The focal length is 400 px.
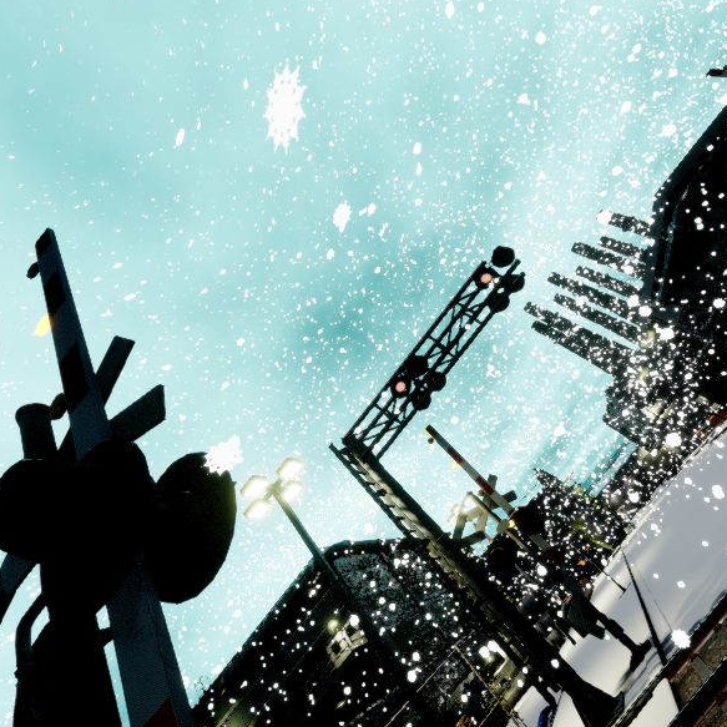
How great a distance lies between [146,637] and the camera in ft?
5.83

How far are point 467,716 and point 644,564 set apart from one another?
42.2ft

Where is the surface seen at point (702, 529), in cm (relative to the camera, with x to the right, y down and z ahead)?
(1292, 629, 1500)

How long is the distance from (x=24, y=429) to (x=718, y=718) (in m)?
8.26

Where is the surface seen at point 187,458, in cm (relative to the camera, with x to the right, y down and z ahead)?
(-104, 56, 242)

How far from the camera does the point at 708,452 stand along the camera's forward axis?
3847cm

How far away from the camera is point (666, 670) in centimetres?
693

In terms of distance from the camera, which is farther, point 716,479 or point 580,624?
point 716,479

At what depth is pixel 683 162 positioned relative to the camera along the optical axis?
2336 centimetres

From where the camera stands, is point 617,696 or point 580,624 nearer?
point 617,696

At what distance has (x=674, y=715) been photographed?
18.5ft

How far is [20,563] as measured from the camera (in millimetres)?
2214

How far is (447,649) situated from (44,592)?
3651 cm

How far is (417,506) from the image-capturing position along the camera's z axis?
445 inches

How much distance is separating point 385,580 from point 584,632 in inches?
1073

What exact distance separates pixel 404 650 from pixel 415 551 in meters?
15.8

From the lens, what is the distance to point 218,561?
2049 millimetres

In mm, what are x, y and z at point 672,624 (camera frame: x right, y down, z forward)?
(7786, 6533, 9999)

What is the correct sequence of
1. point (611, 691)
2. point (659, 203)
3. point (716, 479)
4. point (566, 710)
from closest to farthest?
point (611, 691) → point (566, 710) → point (716, 479) → point (659, 203)

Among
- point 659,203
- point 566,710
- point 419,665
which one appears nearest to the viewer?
point 566,710

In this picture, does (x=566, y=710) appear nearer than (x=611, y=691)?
No

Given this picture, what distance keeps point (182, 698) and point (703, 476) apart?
35.6 metres

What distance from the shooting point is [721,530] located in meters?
12.3
